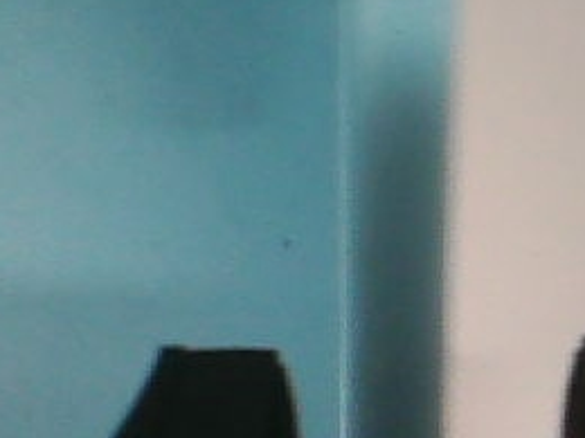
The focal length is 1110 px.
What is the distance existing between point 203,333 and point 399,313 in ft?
0.229

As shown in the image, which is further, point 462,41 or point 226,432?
point 462,41

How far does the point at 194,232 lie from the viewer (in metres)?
0.195

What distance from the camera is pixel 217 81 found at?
0.182 meters

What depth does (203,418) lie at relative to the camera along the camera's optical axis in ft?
0.322

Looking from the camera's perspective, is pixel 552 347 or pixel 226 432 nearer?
pixel 226 432

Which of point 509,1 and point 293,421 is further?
point 509,1

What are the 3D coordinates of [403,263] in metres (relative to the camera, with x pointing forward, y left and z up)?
(0.155, -0.015, -0.006)

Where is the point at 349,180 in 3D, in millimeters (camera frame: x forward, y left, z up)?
(187, -10, 6)

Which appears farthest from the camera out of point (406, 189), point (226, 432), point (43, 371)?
point (43, 371)

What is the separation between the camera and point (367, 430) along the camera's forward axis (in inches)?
5.41

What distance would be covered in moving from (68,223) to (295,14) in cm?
5.4

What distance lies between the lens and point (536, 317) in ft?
0.634

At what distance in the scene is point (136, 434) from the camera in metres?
0.097

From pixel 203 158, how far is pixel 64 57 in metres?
0.028

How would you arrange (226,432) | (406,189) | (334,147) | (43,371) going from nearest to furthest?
(226,432), (406,189), (334,147), (43,371)

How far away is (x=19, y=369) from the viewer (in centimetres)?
21.3

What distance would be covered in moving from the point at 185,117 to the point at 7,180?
0.106 ft

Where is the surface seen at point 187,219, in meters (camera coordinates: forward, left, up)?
(0.194, 0.018, 0.000)

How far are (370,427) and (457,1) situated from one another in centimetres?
7.2

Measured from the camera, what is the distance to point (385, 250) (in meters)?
0.157

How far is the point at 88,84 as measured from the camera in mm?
182

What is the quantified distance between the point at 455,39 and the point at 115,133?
0.189 feet
